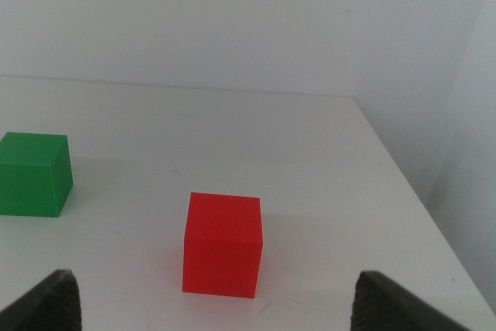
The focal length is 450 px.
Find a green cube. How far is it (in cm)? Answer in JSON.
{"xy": [27, 163], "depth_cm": 34.6}
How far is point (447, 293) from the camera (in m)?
0.33
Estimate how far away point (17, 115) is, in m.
0.51
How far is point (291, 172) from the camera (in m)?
0.46
